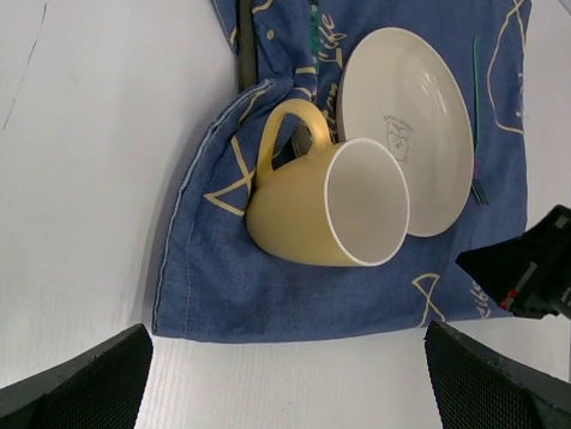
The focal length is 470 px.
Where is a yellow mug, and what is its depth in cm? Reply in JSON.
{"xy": [313, 210], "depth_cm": 28.0}
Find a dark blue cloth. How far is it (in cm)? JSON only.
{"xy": [224, 291], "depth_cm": 33.3}
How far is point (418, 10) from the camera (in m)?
0.490
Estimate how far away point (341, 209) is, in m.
0.335
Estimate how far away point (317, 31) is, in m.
0.397
